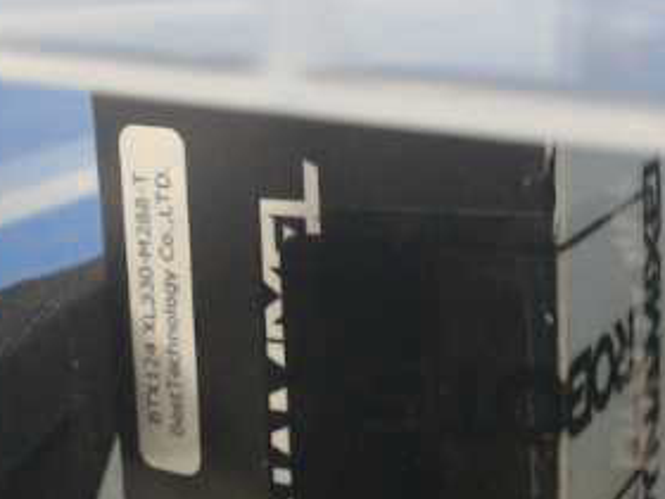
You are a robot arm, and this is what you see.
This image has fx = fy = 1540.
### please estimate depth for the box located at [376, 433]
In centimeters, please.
It's about 13.8 centimeters away.

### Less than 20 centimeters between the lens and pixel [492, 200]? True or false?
true

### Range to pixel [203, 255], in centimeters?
Depth: 14.2 centimeters.

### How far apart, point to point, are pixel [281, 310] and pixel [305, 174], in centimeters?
About 1.3 centimeters, straight-line.

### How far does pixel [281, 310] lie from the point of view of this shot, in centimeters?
Estimated at 14.0 centimeters.

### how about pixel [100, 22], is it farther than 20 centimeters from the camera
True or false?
false

